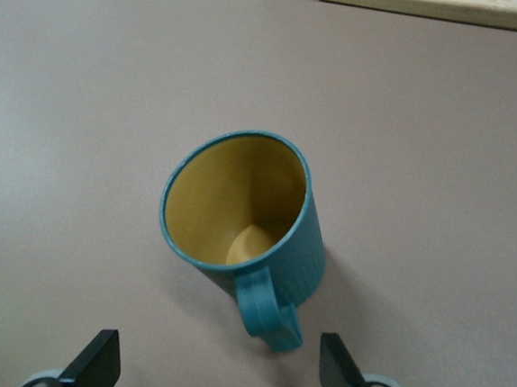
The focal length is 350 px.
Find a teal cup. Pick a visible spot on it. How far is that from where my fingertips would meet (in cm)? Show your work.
Where the fingertips would meet: pixel (220, 351), depth ≈ 16.4 cm
Teal cup: pixel (238, 216), depth ≈ 25.9 cm
Ahead = object depth - fingertip depth = 25.9 - 16.4 = 9.5 cm
Right of the fingertips ≈ 0.7 cm
Down from the fingertips ≈ -6.5 cm
Distance = sqrt(ahead^2 + right^2 + down^2) = sqrt(9.5^2 + 0.7^2 + (-6.5)^2) = 11.5 cm
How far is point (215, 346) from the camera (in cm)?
24.1
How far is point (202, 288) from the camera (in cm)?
26.6
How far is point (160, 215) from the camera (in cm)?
18.4
